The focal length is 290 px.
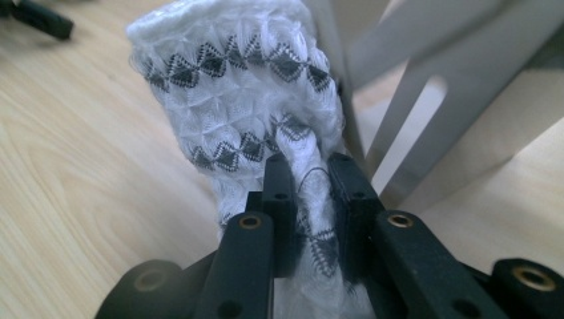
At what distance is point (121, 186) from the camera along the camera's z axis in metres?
0.19

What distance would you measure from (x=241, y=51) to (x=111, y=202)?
145mm

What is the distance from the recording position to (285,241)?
7.7 cm

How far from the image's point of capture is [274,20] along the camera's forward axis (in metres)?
0.09

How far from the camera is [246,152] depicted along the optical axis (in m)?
0.12

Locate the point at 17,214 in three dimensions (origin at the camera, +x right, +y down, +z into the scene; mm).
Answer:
(-165, 35, 180)

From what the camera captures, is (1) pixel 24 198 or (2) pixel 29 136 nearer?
(1) pixel 24 198

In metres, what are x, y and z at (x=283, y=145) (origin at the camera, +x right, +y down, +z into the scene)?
(0.001, -0.005, 0.098)

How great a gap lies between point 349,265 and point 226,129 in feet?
0.23

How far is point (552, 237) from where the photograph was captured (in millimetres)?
173

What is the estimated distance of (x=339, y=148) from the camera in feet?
0.35

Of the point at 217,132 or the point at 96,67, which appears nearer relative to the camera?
the point at 217,132

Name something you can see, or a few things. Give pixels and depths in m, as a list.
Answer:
- patterned white cloth (233, 100): 0.110 m

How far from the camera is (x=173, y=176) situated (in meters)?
0.20

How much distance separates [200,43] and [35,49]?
0.897 ft

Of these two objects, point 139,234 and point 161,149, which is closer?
point 139,234

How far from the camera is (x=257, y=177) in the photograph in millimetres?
122

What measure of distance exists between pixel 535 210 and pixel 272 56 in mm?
198
